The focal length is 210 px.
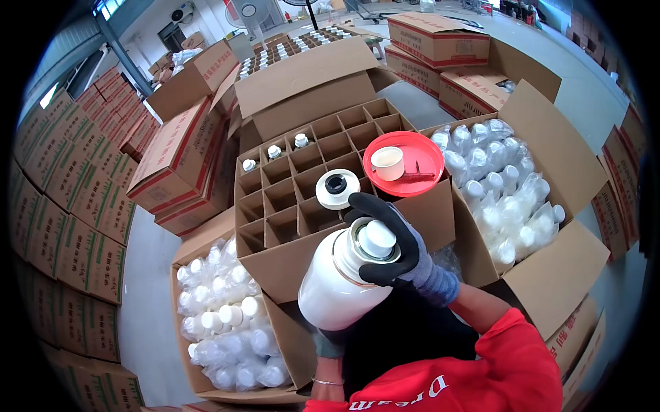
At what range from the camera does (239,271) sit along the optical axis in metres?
0.724

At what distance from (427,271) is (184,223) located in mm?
1377

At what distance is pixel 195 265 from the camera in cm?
80.5

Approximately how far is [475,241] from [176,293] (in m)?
1.314

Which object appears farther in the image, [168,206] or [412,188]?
[168,206]

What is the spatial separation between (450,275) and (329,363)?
28.6cm

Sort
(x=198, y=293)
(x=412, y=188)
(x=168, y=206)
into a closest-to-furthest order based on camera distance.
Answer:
(x=412, y=188)
(x=198, y=293)
(x=168, y=206)

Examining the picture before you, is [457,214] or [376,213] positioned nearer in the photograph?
[376,213]

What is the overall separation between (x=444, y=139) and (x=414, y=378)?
0.847m

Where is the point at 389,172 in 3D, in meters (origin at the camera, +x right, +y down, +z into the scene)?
(0.157, -0.086, 0.549)

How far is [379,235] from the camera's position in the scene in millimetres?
229

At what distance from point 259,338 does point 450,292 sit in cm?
63.3

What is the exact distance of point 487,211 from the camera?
565mm

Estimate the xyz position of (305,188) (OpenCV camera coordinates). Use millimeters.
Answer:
(-84, -54, 701)

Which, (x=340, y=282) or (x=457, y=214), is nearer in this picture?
(x=340, y=282)

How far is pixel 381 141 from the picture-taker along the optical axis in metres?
0.604

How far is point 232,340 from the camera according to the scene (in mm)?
606

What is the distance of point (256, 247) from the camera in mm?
734

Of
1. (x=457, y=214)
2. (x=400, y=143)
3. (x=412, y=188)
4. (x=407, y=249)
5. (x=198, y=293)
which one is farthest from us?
(x=198, y=293)

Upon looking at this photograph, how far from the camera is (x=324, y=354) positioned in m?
0.341

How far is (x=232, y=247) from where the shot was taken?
77.3 cm

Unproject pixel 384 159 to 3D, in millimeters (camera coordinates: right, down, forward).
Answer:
(142, -122, 543)

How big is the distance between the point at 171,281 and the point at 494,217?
1460 millimetres
